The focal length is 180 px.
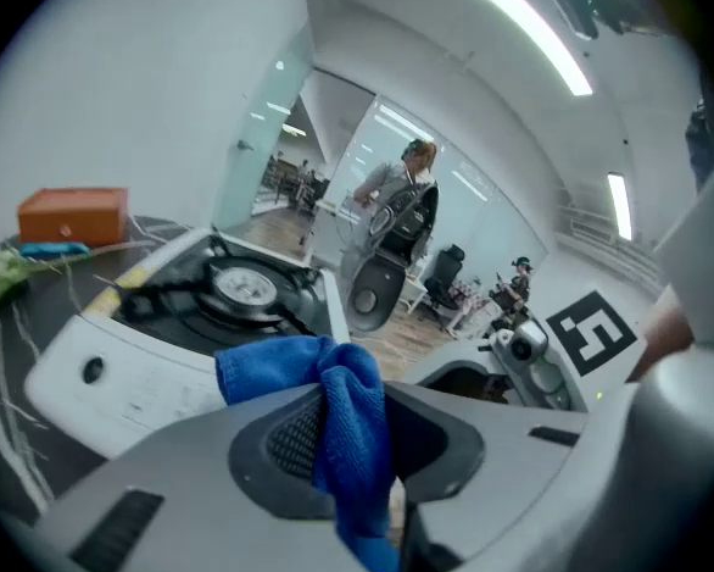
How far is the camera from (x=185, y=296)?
139 millimetres

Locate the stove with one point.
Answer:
(139,365)

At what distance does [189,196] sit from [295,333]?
168.8cm

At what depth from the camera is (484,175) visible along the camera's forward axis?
221.8 cm

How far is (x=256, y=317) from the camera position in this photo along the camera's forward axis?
0.17 m

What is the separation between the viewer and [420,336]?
7.157ft

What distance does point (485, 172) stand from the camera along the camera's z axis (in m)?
2.18

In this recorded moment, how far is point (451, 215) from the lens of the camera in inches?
100.46

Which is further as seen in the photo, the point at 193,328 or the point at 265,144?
the point at 265,144

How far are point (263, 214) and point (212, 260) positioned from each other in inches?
142.66

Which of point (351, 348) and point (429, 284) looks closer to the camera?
point (351, 348)

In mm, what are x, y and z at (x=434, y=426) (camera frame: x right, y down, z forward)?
(32, 57, 61)

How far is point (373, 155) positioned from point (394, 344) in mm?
2335

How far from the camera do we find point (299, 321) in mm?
173

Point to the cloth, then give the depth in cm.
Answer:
(329, 388), 9.0 cm

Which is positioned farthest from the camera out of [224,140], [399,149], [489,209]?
[489,209]

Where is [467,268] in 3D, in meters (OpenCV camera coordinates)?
(1.877, -0.296, 2.901)

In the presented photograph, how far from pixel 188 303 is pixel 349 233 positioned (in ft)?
6.67

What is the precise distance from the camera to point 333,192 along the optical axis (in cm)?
230.6
